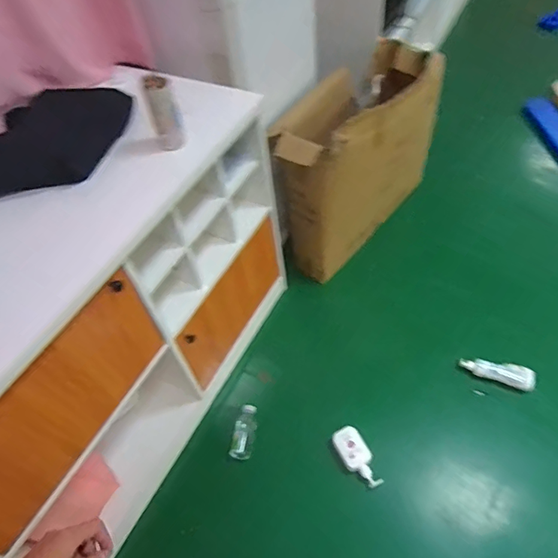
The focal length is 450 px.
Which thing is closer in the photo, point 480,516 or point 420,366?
point 480,516

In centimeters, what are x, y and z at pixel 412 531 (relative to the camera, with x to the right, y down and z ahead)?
(45.3, 86.0, 152.5)

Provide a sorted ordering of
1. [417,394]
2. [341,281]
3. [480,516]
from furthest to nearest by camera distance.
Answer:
1. [341,281]
2. [417,394]
3. [480,516]

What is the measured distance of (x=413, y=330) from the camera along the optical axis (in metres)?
1.973

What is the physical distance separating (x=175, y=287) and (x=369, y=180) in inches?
35.32

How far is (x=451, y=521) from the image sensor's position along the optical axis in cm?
146.8

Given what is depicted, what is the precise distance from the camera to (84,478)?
143.2 cm

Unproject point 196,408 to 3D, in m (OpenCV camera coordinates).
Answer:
(-0.292, 0.456, 1.579)

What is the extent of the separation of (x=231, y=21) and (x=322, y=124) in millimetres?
522

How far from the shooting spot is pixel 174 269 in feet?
4.096

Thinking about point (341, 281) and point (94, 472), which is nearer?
point (94, 472)

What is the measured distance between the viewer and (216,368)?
167.7cm

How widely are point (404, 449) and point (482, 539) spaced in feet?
1.207

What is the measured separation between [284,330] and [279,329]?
22 millimetres

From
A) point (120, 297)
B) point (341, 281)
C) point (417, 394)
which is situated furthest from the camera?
point (341, 281)

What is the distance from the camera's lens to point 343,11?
182.4 cm

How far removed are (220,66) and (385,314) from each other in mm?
1211

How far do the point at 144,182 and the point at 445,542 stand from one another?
1433mm

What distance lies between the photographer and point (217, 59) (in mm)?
1525

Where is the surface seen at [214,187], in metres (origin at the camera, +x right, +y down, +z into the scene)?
(-0.189, -0.270, 1.319)

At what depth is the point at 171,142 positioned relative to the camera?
113.0cm

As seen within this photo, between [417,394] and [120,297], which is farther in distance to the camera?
[417,394]

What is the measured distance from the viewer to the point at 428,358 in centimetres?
185.5
